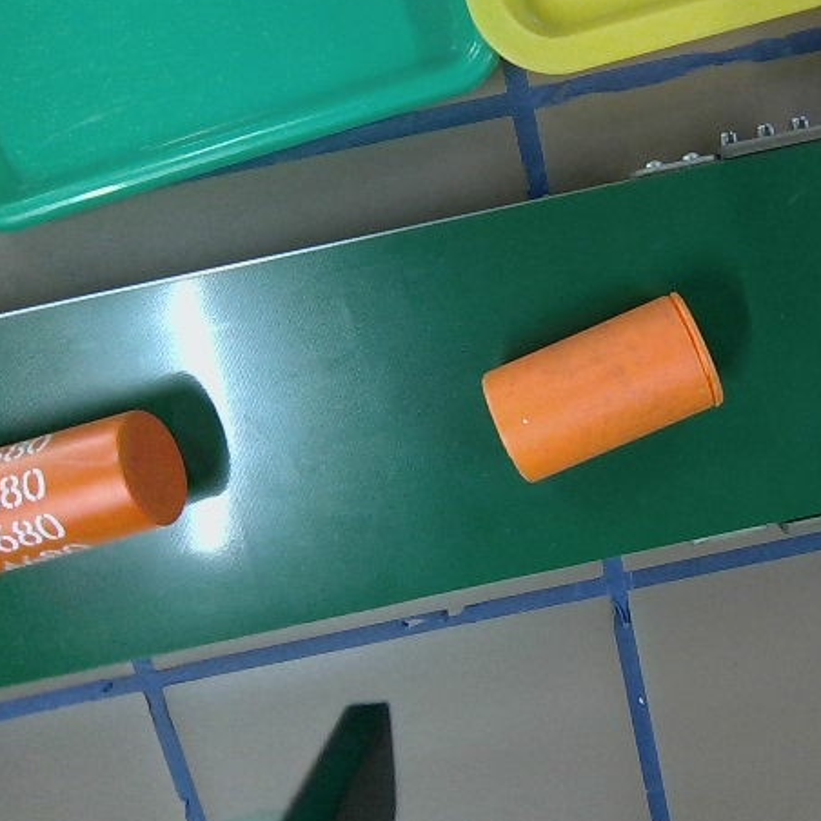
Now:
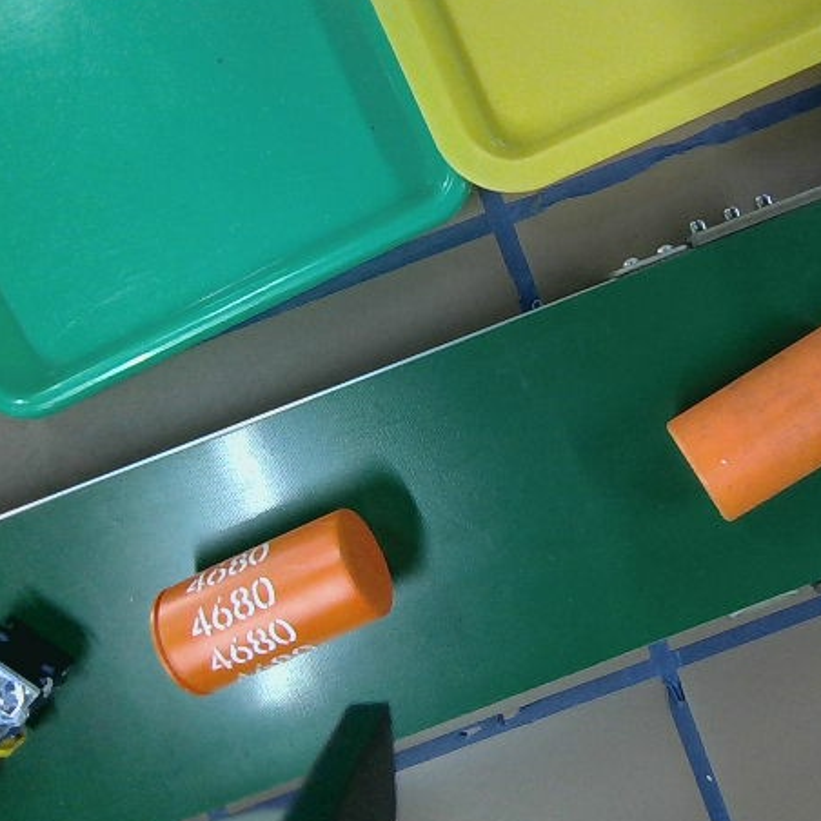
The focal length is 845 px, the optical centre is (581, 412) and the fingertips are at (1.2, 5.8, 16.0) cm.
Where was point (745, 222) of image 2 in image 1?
[778, 141]
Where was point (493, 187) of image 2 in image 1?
[520, 64]
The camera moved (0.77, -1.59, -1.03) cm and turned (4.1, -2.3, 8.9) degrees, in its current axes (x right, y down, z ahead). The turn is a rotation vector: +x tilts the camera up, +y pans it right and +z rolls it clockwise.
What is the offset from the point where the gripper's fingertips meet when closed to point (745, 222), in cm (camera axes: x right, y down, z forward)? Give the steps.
Same point in image 1: (778, 141)
Lens distortion: small
Without the rotation = (778, 141) rotated by (-4.1, 2.3, -8.9) degrees = (770, 175)
Parallax in y = 175 - 222 = -47 px
Pixels from centre = 175 - 412 = -237 px
Depth = (focal length * move down - pixels from centre * move ahead) / parallax = (845 * (-1.59) - (-237) * (-1.03)) / (-47) = (-1343.55 - 244.11) / (-47) = -1587.66 / (-47) = 33.8 cm
Right of the camera = (x - centre x) * depth / focal length = (745 - 581) * 33.8 / 845 = 6.6 cm
Down from the camera = (y - centre y) * depth / focal length = (222 - 412) * 33.8 / 845 = -7.6 cm
Offset = (right, down, depth) - fingertips = (6.6, -7.6, 33.8) - (1.2, 5.8, 16.0) = (5.4, -13.4, 17.8) cm
Is that point where the fingertips would close? no
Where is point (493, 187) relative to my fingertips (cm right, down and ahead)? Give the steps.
Same point in image 1: (520, 64)
Lens distortion: small
Without the rotation = (520, 64) rotated by (-4.1, 2.3, -8.9) degrees = (508, 144)
Parallax in y = 144 - 187 = -43 px
Pixels from centre = 144 - 412 = -268 px
Depth = (focal length * move down - pixels from centre * move ahead) / parallax = (845 * (-1.59) - (-268) * (-1.03)) / (-43) = (-1343.55 - 276.04) / (-43) = -1619.59 / (-43) = 37.7 cm
Right of the camera = (x - centre x) * depth / focal length = (493 - 581) * 37.7 / 845 = -3.9 cm
Down from the camera = (y - centre y) * depth / focal length = (187 - 412) * 37.7 / 845 = -10.0 cm
Offset = (right, down, depth) - fingertips = (-3.9, -10.0, 37.7) - (1.2, 5.8, 16.0) = (-5.1, -15.8, 21.7) cm
Is that point where the fingertips would close? no
